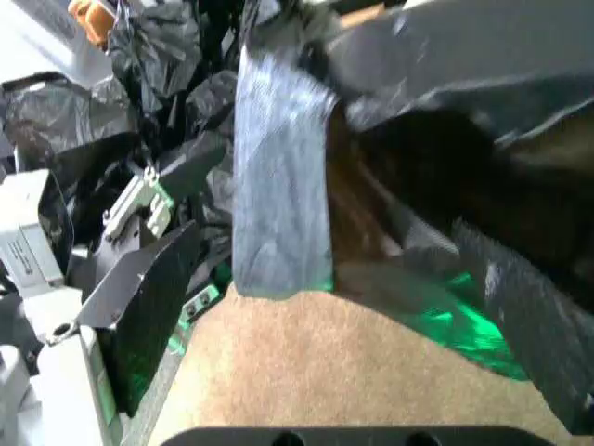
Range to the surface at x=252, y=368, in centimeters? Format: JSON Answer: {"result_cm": 59.8}
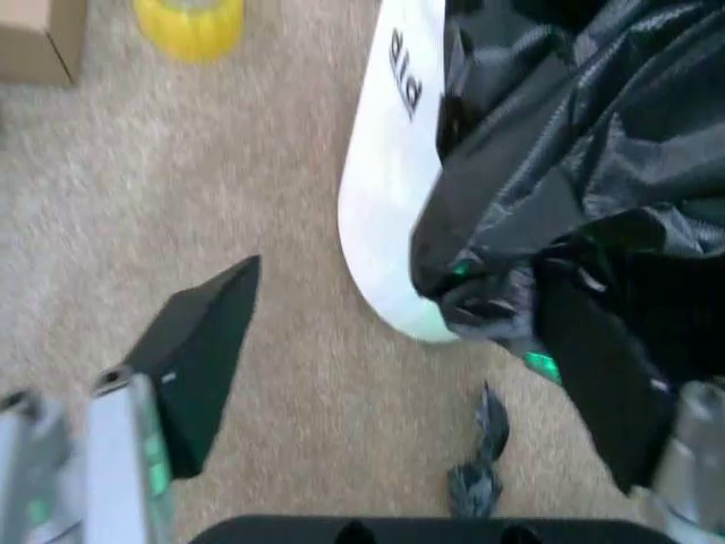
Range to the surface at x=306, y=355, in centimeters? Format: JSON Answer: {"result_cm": 36.4}
